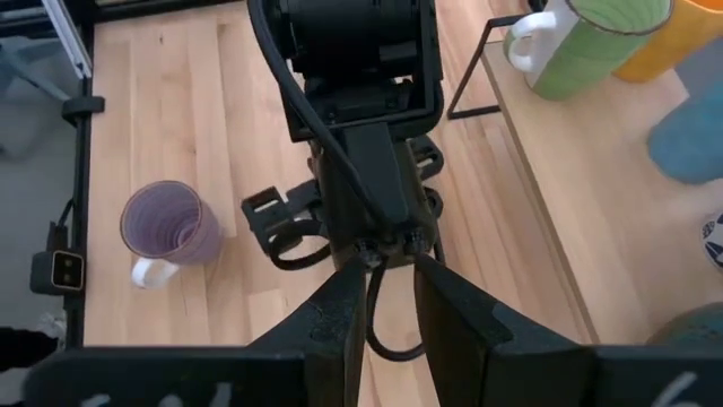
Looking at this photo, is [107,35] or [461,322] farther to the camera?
[107,35]

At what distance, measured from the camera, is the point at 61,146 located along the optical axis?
144.7cm

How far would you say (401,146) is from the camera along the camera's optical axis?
7.64 inches

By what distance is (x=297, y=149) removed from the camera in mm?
525

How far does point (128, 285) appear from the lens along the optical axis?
457mm

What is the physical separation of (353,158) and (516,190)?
0.40 m

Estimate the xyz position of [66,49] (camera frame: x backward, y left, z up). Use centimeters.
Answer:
(-54.8, 44.1, 23.5)

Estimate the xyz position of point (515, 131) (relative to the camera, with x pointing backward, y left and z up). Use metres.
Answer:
(-0.373, -0.161, 0.075)

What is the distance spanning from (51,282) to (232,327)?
204 mm

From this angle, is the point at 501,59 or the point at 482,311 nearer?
the point at 482,311

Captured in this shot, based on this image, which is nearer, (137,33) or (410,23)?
(410,23)

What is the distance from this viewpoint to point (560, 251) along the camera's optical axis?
0.33 meters

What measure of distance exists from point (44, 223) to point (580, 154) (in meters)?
1.69

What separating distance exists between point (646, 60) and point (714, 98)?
88 millimetres

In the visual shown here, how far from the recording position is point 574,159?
1.178 ft

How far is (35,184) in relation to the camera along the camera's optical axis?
1.39 m

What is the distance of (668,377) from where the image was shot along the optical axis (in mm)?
36

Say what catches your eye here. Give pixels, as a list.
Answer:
- black cable (371, 308)
